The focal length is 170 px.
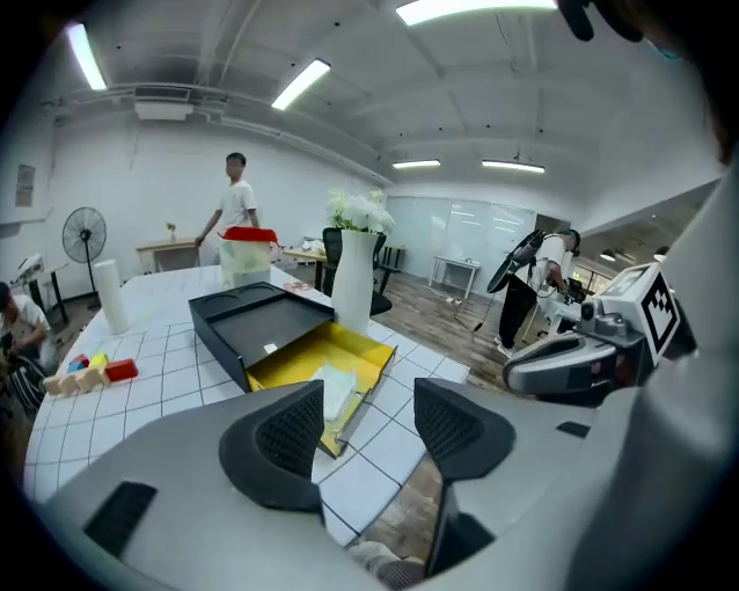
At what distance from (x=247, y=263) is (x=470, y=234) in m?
4.810

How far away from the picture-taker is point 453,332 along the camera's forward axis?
2.094m

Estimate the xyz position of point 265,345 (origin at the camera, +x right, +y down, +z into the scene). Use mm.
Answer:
(-158, 77, 239)

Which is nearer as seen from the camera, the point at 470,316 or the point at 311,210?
the point at 470,316

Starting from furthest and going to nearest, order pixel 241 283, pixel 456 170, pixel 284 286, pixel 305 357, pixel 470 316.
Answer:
pixel 456 170
pixel 470 316
pixel 284 286
pixel 241 283
pixel 305 357

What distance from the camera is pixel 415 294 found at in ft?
10.970

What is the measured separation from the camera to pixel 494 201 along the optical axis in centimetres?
349.4

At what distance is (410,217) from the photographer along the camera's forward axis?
4.986 metres

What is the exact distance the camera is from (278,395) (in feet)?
0.216

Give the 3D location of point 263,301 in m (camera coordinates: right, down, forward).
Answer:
(-0.235, 0.014, 0.354)

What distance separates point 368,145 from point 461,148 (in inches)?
95.68

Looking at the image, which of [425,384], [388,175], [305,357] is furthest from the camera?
[388,175]

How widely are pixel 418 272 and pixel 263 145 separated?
193.87 inches

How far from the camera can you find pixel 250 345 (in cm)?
23.0

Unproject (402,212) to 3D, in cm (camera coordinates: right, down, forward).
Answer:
(103.4, -260.5, 512.8)

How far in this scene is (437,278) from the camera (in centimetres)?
445.1

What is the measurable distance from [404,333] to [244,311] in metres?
1.815

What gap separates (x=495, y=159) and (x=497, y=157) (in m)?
0.127

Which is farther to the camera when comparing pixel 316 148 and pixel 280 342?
pixel 316 148

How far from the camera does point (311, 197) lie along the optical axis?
3731 mm

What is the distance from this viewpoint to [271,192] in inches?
119.90

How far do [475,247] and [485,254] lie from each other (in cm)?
31.7

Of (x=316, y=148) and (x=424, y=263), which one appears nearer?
(x=316, y=148)
